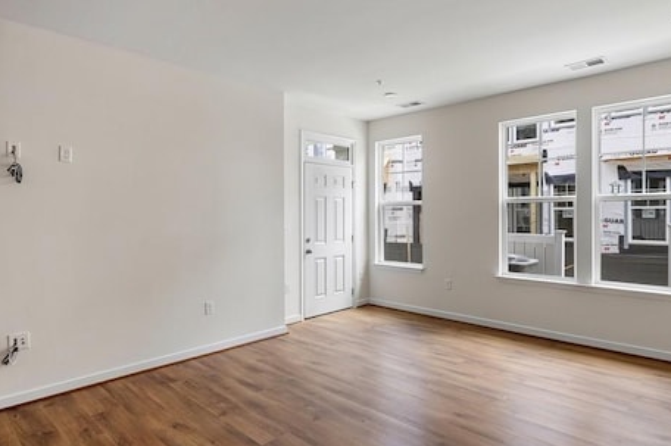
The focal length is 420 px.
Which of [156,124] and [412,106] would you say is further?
[412,106]

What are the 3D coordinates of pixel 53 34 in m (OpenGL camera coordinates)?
(-2.04, 1.37, -3.44)

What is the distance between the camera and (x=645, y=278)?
3.89 m

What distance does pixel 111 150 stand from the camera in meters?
3.69

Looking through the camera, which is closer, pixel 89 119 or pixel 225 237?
pixel 89 119

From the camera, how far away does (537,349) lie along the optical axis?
3854mm

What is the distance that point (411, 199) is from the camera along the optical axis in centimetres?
579

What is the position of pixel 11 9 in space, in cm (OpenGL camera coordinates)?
(-209, 138, -310)

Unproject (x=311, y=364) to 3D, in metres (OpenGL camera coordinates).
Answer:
(-0.20, -1.27, -3.76)

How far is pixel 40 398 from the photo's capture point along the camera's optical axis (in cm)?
330

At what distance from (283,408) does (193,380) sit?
1010 millimetres

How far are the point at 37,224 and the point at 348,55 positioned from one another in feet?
8.83

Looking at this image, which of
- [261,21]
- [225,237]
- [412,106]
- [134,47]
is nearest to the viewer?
[261,21]

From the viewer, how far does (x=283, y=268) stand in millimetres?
4816

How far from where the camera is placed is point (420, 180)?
5.63 metres

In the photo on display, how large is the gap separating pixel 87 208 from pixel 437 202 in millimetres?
3672

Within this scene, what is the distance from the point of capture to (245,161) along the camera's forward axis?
4529mm

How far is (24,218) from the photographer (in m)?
3.29

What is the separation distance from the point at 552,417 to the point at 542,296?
6.51 ft

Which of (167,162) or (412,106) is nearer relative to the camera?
(167,162)

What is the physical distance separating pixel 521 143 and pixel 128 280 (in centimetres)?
415

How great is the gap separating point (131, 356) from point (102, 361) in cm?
22

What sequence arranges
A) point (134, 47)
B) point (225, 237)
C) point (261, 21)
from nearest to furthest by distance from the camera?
point (261, 21), point (134, 47), point (225, 237)
